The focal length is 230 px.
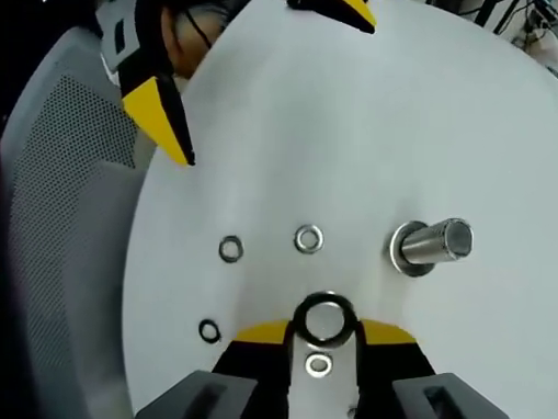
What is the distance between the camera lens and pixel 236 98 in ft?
0.637

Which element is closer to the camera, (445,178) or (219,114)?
(445,178)

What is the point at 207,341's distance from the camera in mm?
147

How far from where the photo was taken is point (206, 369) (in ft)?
0.465

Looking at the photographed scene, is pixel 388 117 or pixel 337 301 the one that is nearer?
pixel 337 301

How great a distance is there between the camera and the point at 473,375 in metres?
0.100

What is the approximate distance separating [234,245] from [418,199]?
13.5 centimetres

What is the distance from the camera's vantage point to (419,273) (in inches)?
4.75

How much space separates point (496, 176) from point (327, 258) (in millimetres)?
168

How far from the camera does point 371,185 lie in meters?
0.153

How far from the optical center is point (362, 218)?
149 mm

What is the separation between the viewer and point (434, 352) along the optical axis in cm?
11.5

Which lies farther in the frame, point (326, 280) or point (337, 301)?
point (326, 280)

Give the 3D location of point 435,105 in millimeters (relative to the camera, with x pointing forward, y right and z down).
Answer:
(160, 137, -97)

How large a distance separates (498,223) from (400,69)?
17.0cm

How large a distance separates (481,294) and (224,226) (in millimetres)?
204

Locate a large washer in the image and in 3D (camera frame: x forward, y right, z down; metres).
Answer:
(300,323), at (0.122, 0.011, 0.065)

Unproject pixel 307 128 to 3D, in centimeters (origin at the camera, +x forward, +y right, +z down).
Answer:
(17.3, 2.1, -6.3)
